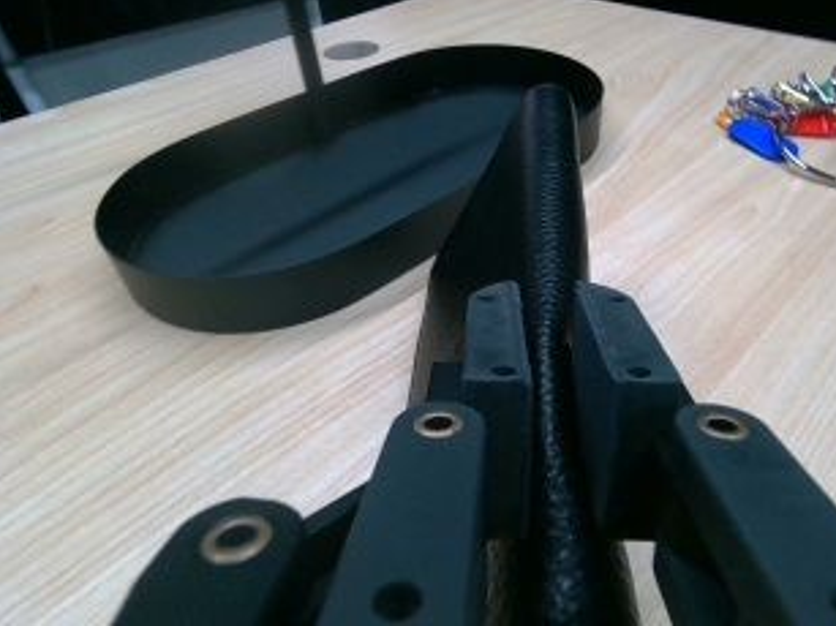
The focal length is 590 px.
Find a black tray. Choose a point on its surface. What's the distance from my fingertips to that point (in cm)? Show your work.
Where the fingertips would meet: pixel (538, 339), depth ≈ 11.4 cm
Black tray: pixel (281, 210), depth ≈ 32.1 cm
Forward = object depth - fingertip depth = 32.1 - 11.4 = 20.7 cm
Right of the fingertips ≈ -12.2 cm
Down from the fingertips ≈ -5.6 cm
Distance = √(forward² + right² + down²) = √(20.7² + (-12.2)² + (-5.6)²) = 24.7 cm
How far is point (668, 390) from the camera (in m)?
0.076
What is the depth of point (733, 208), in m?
0.306
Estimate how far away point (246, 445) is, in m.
0.208
